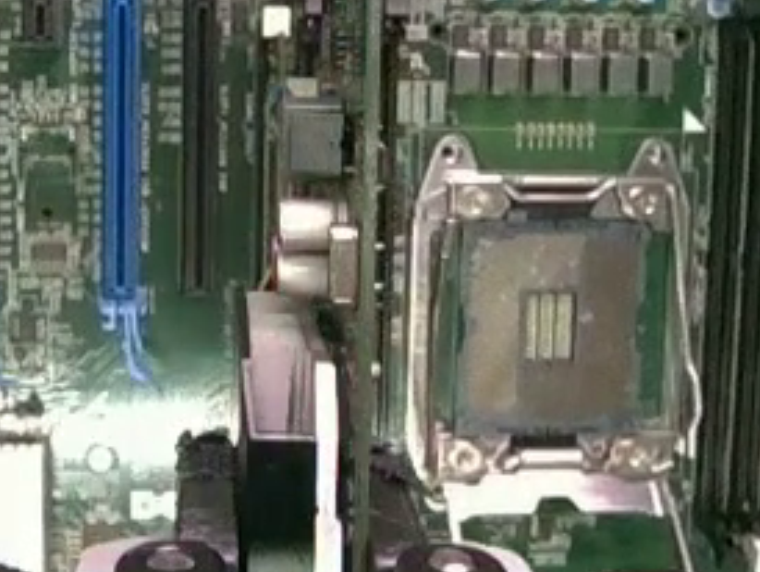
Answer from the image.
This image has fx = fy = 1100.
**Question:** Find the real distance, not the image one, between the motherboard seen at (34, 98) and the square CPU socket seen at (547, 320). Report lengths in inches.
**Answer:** around 5.9 inches

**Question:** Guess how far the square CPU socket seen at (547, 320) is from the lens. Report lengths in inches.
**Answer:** around 11.7 inches

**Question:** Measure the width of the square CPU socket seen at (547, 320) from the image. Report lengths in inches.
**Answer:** around 2.0 inches

